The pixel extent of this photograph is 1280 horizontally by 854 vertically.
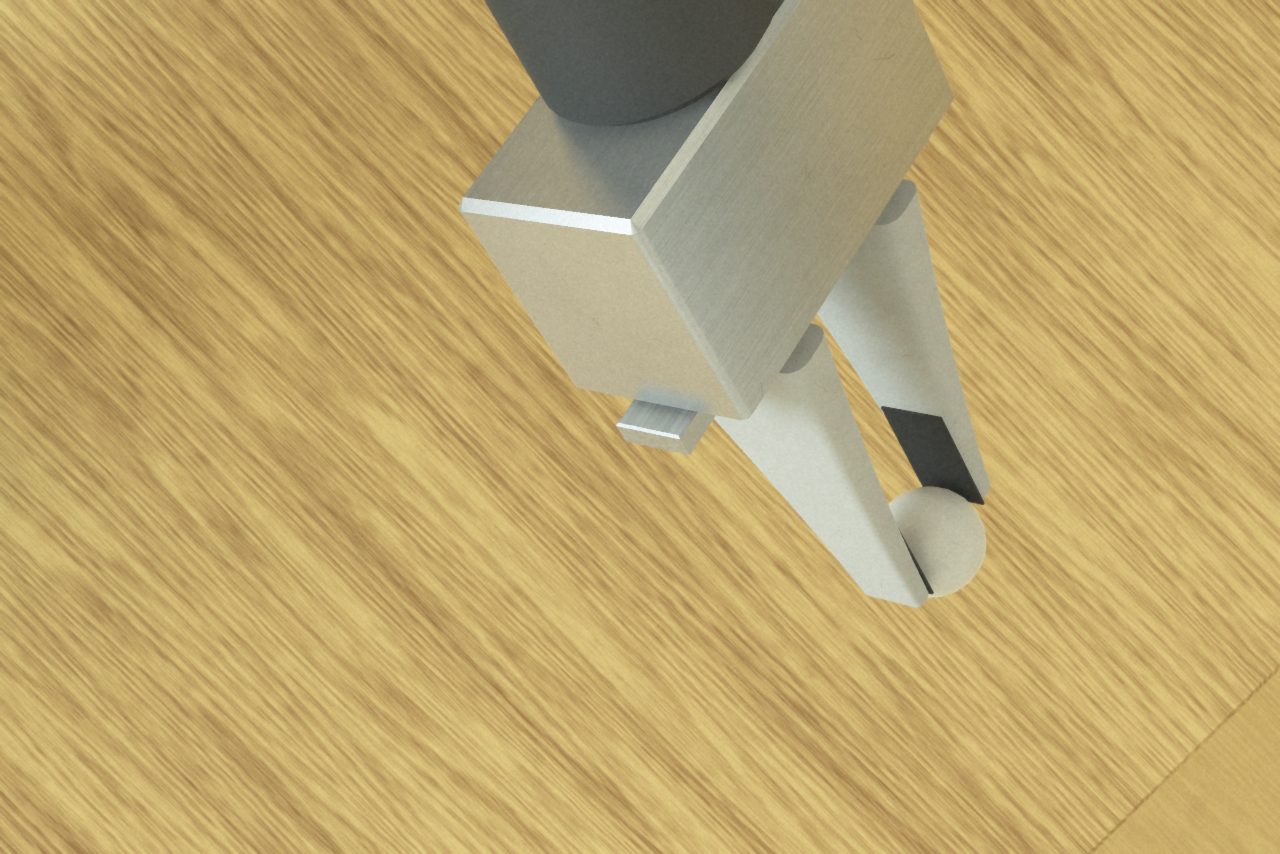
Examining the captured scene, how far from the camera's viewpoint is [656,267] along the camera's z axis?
40.4cm

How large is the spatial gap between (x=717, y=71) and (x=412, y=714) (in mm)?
499

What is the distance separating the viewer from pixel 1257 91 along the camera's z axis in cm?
85.9

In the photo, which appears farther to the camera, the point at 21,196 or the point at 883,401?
the point at 21,196

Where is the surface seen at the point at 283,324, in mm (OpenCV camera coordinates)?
(-138, -40, 861)

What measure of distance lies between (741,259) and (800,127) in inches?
1.16

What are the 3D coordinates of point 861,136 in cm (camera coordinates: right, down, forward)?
(4.4, -5.8, 44.5)

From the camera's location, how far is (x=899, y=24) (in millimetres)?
449

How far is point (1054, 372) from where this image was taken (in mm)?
861

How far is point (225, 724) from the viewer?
863 mm

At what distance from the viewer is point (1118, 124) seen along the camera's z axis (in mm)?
859

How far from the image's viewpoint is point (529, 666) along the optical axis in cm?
86.3

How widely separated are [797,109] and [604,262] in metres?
0.050

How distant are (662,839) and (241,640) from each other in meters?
0.180

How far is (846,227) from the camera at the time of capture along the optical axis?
1.464 feet

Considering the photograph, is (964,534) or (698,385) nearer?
(698,385)

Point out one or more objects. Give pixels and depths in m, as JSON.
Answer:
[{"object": "ball", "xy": [941, 536], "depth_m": 0.521}]

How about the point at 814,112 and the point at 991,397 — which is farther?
the point at 991,397
